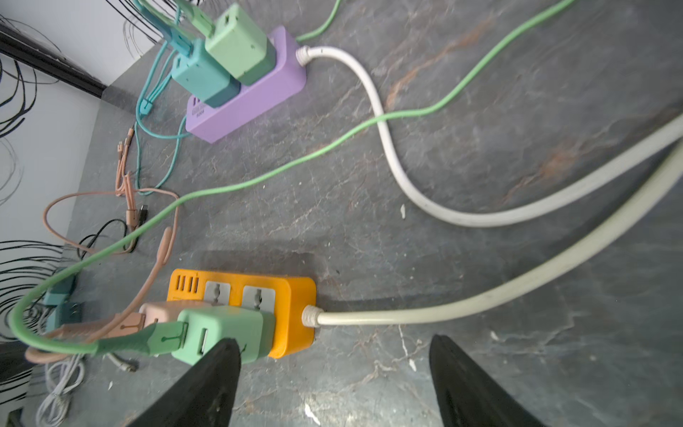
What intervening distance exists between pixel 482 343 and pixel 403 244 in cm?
6.5

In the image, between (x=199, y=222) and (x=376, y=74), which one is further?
(x=199, y=222)

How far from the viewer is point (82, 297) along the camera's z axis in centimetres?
42.9

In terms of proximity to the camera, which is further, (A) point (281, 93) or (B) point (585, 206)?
(A) point (281, 93)

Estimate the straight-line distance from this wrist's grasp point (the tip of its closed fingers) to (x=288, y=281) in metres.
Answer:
0.08

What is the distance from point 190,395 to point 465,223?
146 millimetres

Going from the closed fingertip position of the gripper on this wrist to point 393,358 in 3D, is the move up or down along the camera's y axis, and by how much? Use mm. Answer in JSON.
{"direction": "down", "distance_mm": 37}

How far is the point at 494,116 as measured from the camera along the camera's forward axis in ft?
0.48

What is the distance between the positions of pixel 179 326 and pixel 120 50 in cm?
73.9

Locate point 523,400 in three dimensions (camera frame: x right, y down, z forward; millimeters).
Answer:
(93, 87, 117)

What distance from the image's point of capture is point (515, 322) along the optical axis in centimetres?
12.4

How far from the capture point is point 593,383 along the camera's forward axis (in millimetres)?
107

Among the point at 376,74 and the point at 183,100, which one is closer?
the point at 376,74

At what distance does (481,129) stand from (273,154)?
0.18 metres

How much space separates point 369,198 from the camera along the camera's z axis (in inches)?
7.10

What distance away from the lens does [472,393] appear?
66mm

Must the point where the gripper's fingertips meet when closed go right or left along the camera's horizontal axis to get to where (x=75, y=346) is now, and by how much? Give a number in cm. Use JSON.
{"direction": "left", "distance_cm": 11.4}

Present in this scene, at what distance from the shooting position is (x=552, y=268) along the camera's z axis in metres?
0.12

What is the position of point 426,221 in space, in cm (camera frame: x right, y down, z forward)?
(6.1, 0.6, 15.7)

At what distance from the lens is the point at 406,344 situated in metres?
0.15

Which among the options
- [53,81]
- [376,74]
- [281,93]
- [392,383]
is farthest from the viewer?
[53,81]

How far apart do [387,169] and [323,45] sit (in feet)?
0.49

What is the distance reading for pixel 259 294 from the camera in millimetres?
180

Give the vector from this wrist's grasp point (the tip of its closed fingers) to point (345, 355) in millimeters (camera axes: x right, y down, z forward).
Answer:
(9, 44, 73)

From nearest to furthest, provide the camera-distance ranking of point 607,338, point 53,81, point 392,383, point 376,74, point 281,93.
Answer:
point 607,338
point 392,383
point 376,74
point 281,93
point 53,81

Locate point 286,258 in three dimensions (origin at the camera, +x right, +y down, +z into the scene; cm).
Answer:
(-4.2, 3.9, 21.0)

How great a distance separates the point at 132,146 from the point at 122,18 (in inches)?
10.86
